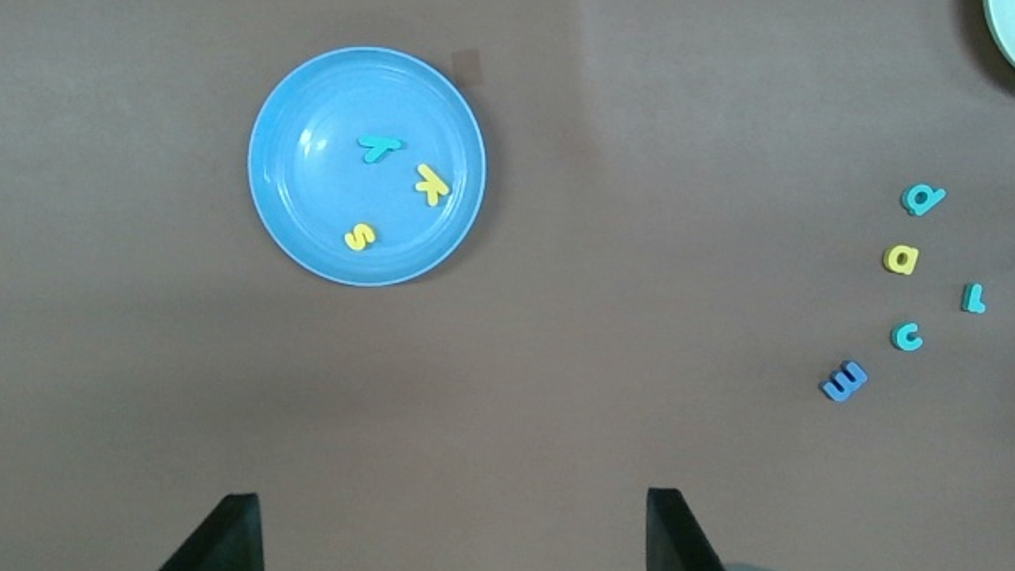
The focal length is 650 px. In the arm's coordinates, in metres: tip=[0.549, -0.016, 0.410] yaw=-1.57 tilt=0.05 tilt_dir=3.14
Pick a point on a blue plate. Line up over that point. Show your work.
Blue plate: at (300, 241)
Going straight down, the gripper lands at: (487, 261)
Error right in the picture ≈ -0.161 m
Error up in the picture ≈ 0.023 m
Picture right, in the arm's axes = (cos(yaw), sin(yaw)) = (cos(-1.57), sin(-1.57)) = (0.001, -1.000)
Picture up, in the arm's axes = (-sin(yaw), cos(yaw)) = (1.000, 0.001)
Move = error right · picture right + error up · picture up = -0.161 · (0.001, -1.000) + 0.023 · (1.000, 0.001) = (0.023, 0.161) m
New position = tip + move = (0.549, -0.016) + (0.023, 0.161) = (0.572, 0.145) m
Length of the move = √(0.023² + 0.161²) = 0.163 m
Already lined up (within 0.02 m)? 0.163 ≥ 0.02, so no
